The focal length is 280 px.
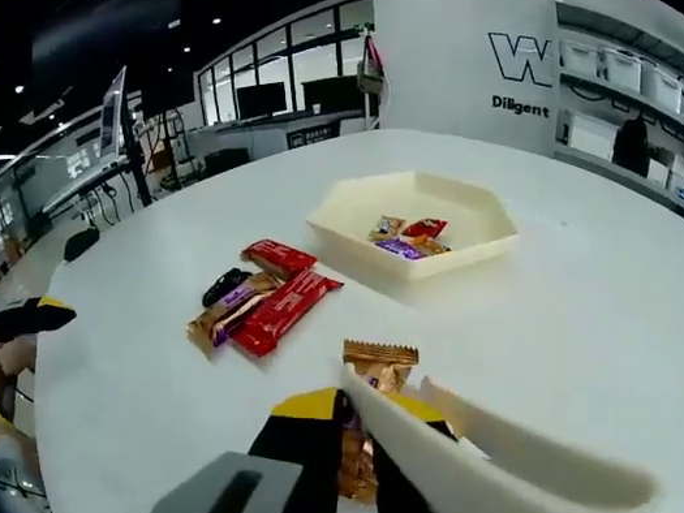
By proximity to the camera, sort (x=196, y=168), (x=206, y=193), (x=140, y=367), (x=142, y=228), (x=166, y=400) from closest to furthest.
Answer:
(x=166, y=400) < (x=140, y=367) < (x=142, y=228) < (x=206, y=193) < (x=196, y=168)

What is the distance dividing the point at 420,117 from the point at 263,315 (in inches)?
102.76

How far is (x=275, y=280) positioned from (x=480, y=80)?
2.536 meters

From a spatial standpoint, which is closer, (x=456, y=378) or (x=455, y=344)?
(x=456, y=378)

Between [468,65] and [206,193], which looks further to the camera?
[468,65]

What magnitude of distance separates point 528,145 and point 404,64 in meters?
1.331

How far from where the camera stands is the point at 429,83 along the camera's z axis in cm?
205.4

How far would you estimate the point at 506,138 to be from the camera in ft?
6.365

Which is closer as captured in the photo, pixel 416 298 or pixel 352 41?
pixel 416 298

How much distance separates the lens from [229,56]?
3.842 meters

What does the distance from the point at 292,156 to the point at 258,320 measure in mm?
578

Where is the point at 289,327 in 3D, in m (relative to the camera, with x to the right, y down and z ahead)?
(-0.037, 0.050, 0.186)

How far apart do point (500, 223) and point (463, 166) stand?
0.329 meters

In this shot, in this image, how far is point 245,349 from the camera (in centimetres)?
17.0

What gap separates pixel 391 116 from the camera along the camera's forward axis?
7.832 ft

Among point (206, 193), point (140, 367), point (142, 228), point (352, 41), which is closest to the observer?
point (140, 367)

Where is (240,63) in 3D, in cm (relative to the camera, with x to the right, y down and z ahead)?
(-187.1, -351.5, 381.8)

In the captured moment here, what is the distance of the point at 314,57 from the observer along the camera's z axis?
3.112 metres

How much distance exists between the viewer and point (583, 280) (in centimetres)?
19.2

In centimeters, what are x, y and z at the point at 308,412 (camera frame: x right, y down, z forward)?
(-1.3, 5.7, 8.8)

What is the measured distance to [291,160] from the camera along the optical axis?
62.5 cm

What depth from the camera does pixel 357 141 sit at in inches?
30.74

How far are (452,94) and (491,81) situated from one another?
0.394 meters
